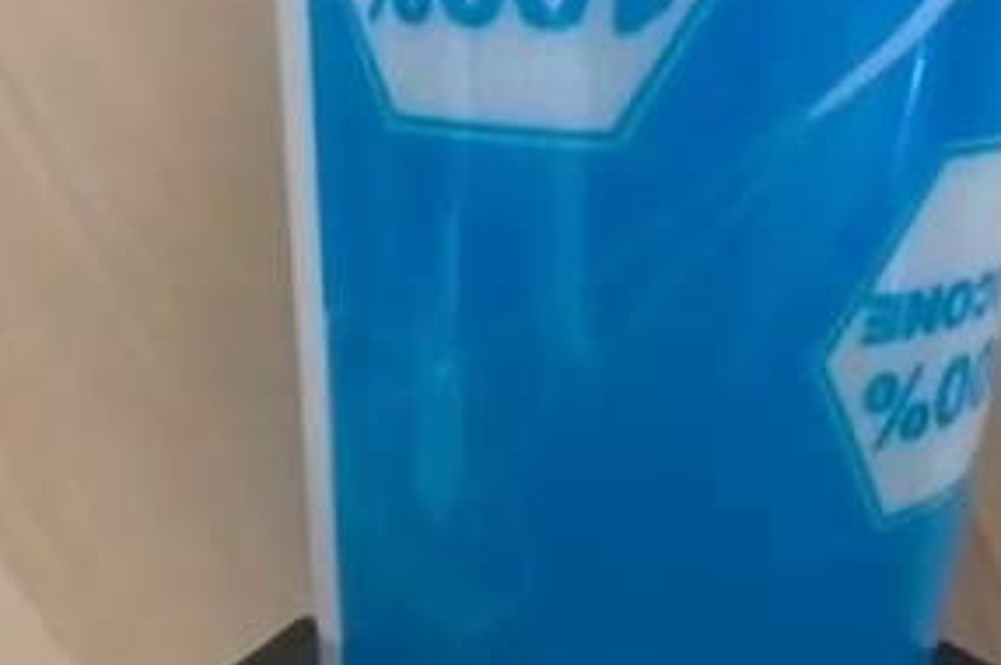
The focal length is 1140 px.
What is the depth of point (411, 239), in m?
0.065
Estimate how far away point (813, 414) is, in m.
0.064
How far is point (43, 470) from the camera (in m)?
0.116
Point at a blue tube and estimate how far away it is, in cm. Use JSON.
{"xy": [649, 362], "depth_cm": 6.3}
